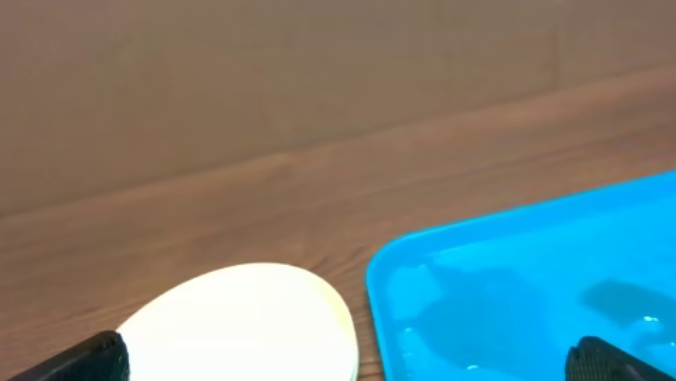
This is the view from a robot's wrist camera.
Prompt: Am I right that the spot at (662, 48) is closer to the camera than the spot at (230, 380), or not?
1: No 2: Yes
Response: 1

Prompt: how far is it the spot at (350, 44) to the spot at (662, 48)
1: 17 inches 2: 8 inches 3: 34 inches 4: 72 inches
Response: 1

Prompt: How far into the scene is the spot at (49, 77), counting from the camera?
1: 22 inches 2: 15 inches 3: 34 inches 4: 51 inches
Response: 1

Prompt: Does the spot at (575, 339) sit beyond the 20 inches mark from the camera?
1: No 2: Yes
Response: 1

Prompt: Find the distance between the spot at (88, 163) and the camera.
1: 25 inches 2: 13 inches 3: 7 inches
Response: 1

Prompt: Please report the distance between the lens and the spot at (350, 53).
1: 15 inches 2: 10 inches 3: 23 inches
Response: 3

